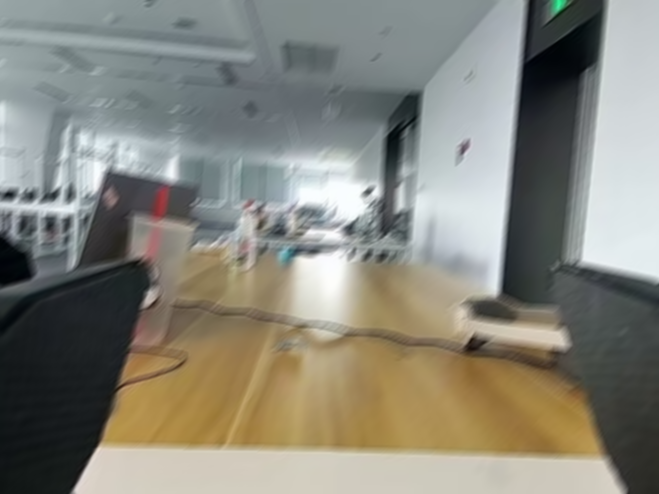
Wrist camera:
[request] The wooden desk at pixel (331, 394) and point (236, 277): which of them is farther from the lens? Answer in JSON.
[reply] {"result": "point (236, 277)"}
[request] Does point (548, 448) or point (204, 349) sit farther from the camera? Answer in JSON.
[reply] {"result": "point (204, 349)"}
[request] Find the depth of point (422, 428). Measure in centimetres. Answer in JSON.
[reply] {"result_cm": 43}
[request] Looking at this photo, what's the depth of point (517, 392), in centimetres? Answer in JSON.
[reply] {"result_cm": 53}
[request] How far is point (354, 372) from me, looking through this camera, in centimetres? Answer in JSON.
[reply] {"result_cm": 57}
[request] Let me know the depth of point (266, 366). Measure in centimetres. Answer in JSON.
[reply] {"result_cm": 58}
